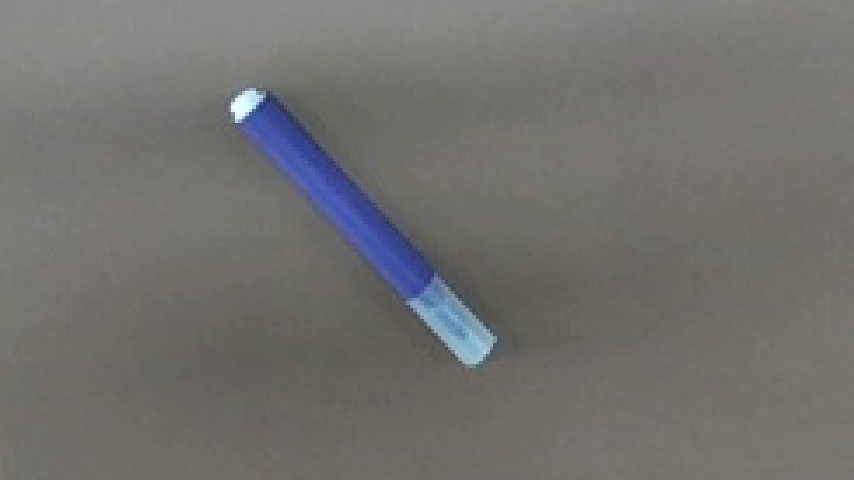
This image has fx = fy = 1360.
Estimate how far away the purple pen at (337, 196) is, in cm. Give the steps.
Physical span ≈ 13.6 cm
Opposite edges: (239, 92), (486, 356)
Span in pixels = √((486 - 239)² + (356 - 92)²) = 362 px
Distance = focal length × physical span / span in pixels = 1360 × 13.6 / 362 = 51.1 cm
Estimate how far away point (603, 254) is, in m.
0.510
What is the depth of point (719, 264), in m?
0.511
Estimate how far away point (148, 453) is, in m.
0.527
